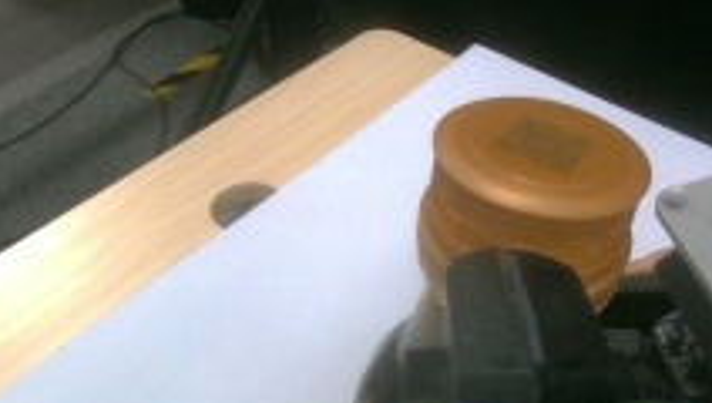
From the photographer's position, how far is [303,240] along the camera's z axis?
1.482ft

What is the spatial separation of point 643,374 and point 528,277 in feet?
0.48

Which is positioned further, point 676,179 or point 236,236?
point 676,179

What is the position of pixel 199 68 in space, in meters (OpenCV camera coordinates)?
(-0.360, -0.307, 1.797)

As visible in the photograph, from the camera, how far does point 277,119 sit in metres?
0.57

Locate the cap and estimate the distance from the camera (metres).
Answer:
(535, 199), 0.106 metres

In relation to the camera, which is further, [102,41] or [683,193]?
[102,41]

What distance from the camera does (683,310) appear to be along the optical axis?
0.19 m

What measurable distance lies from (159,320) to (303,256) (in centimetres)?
9.0

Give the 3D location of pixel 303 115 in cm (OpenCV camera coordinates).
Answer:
(-3.8, -6.5, 57.9)

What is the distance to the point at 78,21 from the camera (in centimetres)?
191.5

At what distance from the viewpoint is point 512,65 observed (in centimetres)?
60.5

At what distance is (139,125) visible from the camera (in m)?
1.64

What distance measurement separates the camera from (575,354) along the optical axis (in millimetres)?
78

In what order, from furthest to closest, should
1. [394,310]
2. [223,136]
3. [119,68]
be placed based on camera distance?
[119,68]
[223,136]
[394,310]

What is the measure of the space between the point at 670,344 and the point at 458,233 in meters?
0.13

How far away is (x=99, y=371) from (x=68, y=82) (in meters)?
1.49

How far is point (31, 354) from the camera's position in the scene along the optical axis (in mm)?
412
